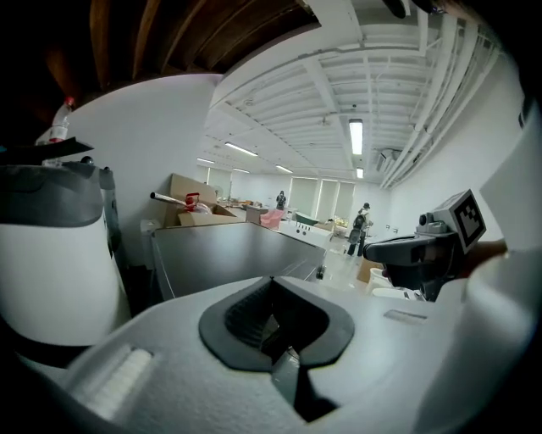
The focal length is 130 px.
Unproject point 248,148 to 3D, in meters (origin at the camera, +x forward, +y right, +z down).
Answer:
(4.253, -0.777, -2.371)

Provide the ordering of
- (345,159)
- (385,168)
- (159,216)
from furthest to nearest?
(345,159) > (385,168) > (159,216)

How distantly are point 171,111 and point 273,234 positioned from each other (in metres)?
1.566

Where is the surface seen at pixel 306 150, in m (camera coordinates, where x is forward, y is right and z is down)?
(3.652, 1.112, -2.003)

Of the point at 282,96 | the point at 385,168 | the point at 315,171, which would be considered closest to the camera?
the point at 282,96

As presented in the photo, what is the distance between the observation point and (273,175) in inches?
192.94

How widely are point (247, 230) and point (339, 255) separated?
3.514 metres

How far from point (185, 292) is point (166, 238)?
28.9 cm

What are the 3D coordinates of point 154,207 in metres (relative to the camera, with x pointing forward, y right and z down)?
(1.075, -1.216, -0.081)

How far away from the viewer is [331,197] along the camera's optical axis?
4.603 meters

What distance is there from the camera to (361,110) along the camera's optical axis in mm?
1386

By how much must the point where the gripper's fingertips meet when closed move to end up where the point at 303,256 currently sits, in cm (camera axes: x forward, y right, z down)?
(35.8, 11.9, 10.5)

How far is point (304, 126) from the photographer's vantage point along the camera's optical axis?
2.367 meters

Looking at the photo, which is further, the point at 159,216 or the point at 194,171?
the point at 194,171

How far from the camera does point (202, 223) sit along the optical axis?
0.732 meters

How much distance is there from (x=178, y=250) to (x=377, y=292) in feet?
6.640

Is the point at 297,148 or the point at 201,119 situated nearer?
the point at 201,119

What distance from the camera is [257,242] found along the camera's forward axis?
531mm

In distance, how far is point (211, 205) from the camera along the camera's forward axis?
1.437 meters

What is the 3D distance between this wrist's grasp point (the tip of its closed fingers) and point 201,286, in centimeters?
21.5

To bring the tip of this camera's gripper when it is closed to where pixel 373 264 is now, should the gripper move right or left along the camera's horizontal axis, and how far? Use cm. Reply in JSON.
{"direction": "right", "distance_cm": 197.4}

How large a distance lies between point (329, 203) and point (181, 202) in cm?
482.6

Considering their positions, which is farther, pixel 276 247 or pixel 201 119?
pixel 201 119

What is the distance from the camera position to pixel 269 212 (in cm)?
461.4

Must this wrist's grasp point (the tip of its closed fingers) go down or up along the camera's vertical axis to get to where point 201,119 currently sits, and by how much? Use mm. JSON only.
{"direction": "up", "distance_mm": 1180}

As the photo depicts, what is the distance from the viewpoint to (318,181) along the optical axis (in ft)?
15.383

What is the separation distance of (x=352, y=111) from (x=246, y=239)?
95.81 inches
